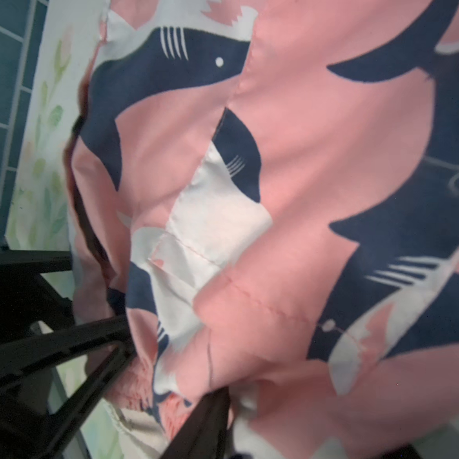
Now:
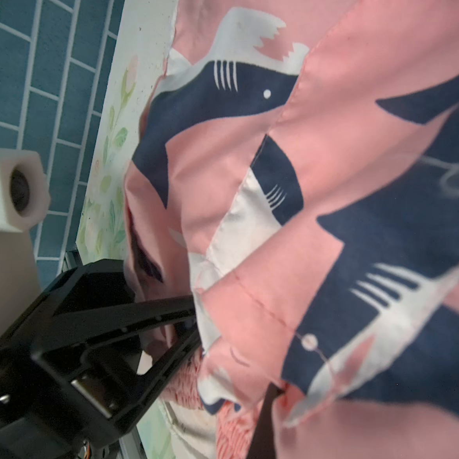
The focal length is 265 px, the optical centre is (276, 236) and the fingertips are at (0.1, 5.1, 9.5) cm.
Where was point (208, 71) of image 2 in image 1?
[155, 38]
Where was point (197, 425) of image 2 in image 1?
[146, 419]
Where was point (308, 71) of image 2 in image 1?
[259, 38]
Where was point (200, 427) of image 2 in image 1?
[148, 420]
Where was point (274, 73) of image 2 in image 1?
[224, 40]
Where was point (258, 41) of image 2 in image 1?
[205, 5]
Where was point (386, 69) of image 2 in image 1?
[335, 34]
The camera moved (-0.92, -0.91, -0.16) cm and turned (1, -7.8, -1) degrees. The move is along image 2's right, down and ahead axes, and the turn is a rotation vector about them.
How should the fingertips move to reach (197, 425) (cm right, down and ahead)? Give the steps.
In image 1: (146, 419)
Lens distortion: small
Corrected for the turn = (146, 419) rotated by (-1, 7.8, 1) degrees = (184, 414)
Shift in x = 184 − 197 = -13 px
Pixels from centre = 184 − 276 = -92 px
Depth = (focal length × move right − pixels from centre × move ahead) / shift = (265 × (-0.92) − (-92) × (-0.16)) / (-13) = (-243.8 − 14.72) / (-13) = -258.52 / (-13) = 19.9 cm
Right of the camera ≈ -5.9 cm
Down from the camera ≈ 13.3 cm
From the fingertips = (right, down, depth) − fingertips = (-5.9, 13.3, 19.9) − (0.1, 5.1, 9.5) = (-6.0, 8.2, 10.4) cm
Between the fingers? no
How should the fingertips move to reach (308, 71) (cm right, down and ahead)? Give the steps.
In image 1: (259, 38)
Lens distortion: small
Corrected for the turn = (259, 38) rotated by (-1, 7.8, 1) degrees = (299, 45)
Shift in y = 45 − 71 = -26 px
Pixels from centre = 45 − 236 = -191 px
Depth = (focal length × move down − pixels from centre × move ahead) / shift = (265 × (-0.91) − (-191) × (-0.16)) / (-26) = (-241.15 − 30.56) / (-26) = -271.71 / (-26) = 10.5 cm
Right of the camera ≈ 1.3 cm
Down from the camera ≈ -6.1 cm
From the fingertips = (right, down, depth) − fingertips = (1.3, -6.1, 10.5) − (0.1, 5.1, 9.5) = (1.2, -11.2, 1.0) cm
Between the fingers? no
